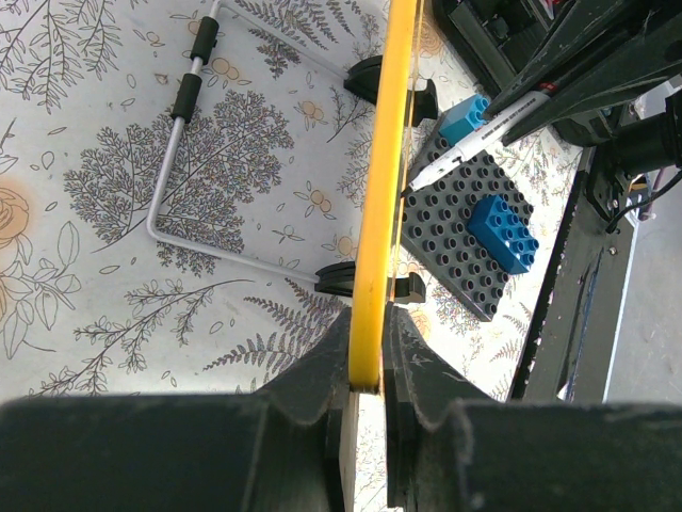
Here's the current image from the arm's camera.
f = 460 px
Query: Is the surface at (613, 307) less than 26 centimetres away from where the picture was taken? (yes/no)
Result: no
Query: Is the surface at (238, 229) out past 64 centimetres from the camera? (yes/no)
Result: no
Query: So how far is the surface at (613, 307) from the surface at (383, 236)? Report lengths in centimetres.
Result: 49.5 centimetres
Query: Which sits further from the lens, the surface at (506, 293) or the surface at (13, 351)?
Result: the surface at (506, 293)
Query: Distance from the surface at (506, 293) to the surface at (238, 229)? Report lengths in centimetres.
Result: 24.4 centimetres
Query: Which is further off, the surface at (135, 129) or the surface at (383, 236)?
Result: the surface at (135, 129)
